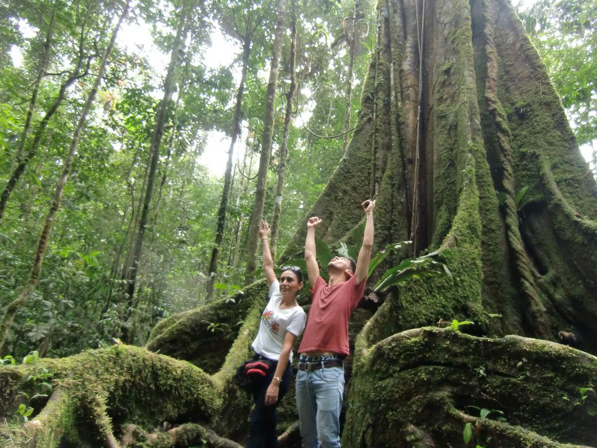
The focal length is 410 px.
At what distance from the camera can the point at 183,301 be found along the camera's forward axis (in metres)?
17.2

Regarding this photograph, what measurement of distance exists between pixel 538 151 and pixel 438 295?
2.55 meters

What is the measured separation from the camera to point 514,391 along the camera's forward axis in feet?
8.34

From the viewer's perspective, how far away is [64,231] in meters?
11.3

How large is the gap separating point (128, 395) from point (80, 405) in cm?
50

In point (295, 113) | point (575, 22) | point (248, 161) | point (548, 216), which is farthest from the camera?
point (248, 161)

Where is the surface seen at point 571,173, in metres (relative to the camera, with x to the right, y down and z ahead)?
(3.18, -0.58, 4.83)

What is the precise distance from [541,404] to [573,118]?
12.6 m

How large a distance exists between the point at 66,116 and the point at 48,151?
3.45 feet

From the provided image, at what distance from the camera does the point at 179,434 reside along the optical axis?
3293 millimetres

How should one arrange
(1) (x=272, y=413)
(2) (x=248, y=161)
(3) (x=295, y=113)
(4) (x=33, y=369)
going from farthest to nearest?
(2) (x=248, y=161) > (3) (x=295, y=113) > (1) (x=272, y=413) > (4) (x=33, y=369)

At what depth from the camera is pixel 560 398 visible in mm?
2432

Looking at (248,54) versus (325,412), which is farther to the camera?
(248,54)

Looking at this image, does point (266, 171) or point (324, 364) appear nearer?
point (324, 364)

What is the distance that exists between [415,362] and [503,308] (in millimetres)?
1931

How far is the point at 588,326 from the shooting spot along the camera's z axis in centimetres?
399

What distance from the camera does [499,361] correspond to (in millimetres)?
2648

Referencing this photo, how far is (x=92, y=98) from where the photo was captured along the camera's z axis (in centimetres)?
742

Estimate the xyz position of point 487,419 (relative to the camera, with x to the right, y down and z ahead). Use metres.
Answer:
(1.12, 1.15, 2.44)

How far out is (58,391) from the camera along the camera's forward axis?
8.30 ft

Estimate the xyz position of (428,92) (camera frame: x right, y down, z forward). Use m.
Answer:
(2.01, -2.02, 6.38)

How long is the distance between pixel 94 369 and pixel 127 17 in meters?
9.83

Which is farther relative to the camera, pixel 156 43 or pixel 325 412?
pixel 156 43
